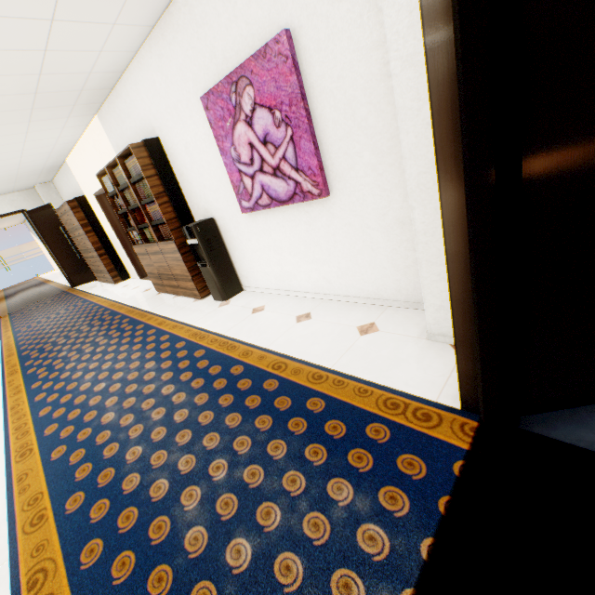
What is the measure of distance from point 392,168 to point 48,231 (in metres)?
10.5

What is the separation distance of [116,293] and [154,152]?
415 cm

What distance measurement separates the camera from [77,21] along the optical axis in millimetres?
2559

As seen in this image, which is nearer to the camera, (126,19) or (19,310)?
(126,19)

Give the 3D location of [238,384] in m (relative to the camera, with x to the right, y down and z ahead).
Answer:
(-0.46, 0.68, 2.34)

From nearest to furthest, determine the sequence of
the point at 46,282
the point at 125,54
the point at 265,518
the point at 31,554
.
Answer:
the point at 265,518 → the point at 31,554 → the point at 125,54 → the point at 46,282

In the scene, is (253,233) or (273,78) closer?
(273,78)

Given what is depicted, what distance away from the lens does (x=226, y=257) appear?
13.5ft

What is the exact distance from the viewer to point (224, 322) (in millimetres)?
3531

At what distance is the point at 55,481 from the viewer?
1.98 metres

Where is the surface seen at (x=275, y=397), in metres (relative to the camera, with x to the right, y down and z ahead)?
(-0.15, 0.70, 2.08)

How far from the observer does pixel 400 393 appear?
178 centimetres

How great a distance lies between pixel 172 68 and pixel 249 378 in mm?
3266

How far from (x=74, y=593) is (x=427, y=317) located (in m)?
2.35

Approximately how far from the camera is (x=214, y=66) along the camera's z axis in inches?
108

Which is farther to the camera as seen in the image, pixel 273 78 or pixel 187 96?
pixel 187 96

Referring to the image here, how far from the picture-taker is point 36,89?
3.42 meters

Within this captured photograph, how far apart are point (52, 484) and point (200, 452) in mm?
1059

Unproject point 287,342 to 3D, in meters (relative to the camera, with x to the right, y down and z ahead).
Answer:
(-0.09, 0.41, 2.70)

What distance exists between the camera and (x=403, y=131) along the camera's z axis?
1.61 m

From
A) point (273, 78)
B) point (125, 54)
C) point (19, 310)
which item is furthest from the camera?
point (19, 310)

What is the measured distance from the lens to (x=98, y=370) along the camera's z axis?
334 centimetres

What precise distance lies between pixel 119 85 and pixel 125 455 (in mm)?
4458
